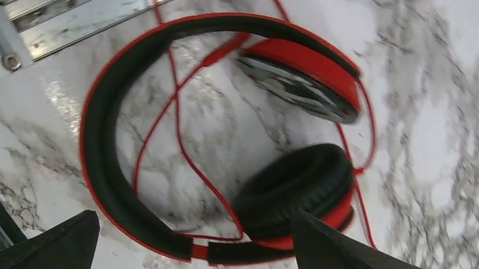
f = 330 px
The red-and-black headphones lies to the gripper's right.
Along the gripper's pointing direction, the red-and-black headphones lies ahead of the fingertips by eight centimetres.
